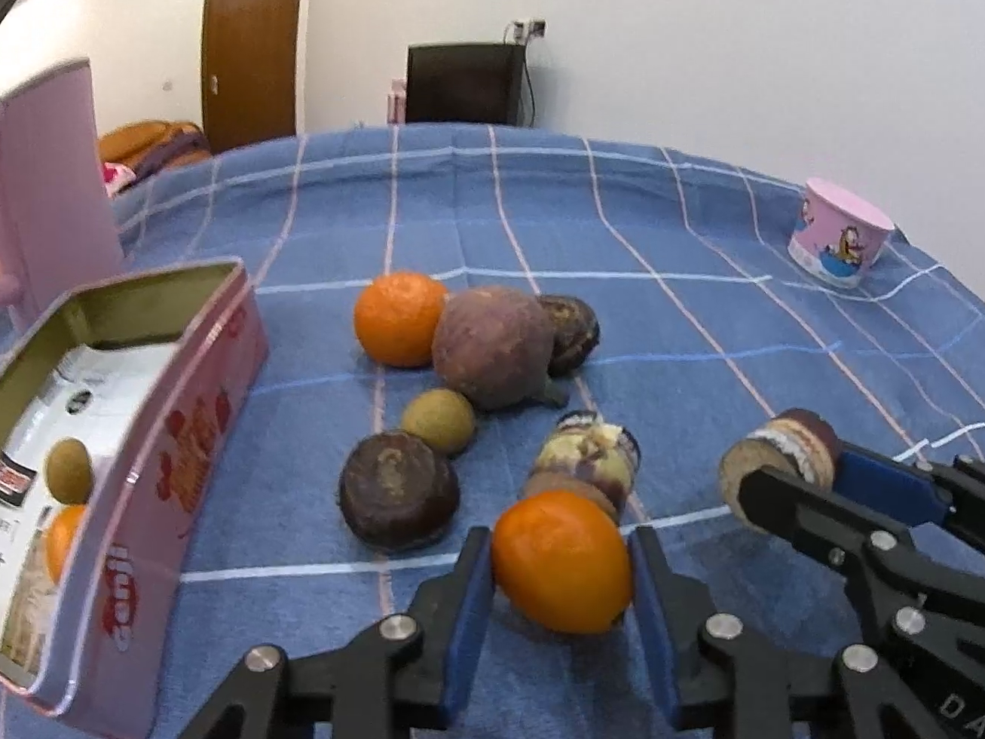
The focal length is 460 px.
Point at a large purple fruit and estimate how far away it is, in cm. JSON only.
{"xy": [494, 358], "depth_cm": 15.7}
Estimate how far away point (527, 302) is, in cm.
16.5
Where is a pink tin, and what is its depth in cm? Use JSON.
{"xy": [197, 421], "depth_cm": 13.0}
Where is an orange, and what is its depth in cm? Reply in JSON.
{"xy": [561, 562], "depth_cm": 10.5}
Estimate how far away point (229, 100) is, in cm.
235.7
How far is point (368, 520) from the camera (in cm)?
12.3
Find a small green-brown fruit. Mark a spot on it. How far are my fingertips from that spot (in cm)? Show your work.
Where the fingertips would meet: at (560, 543), depth ≈ 13.1 cm
Small green-brown fruit: at (437, 421), depth ≈ 15.3 cm
Ahead = object depth - fingertip depth = 15.3 - 13.1 = 2.2 cm
Right of the fingertips ≈ -4.2 cm
Down from the fingertips ≈ -3.5 cm
Total distance = sqrt(ahead^2 + right^2 + down^2) = sqrt(2.2^2 + (-4.2)^2 + (-3.5)^2) = 5.9 cm
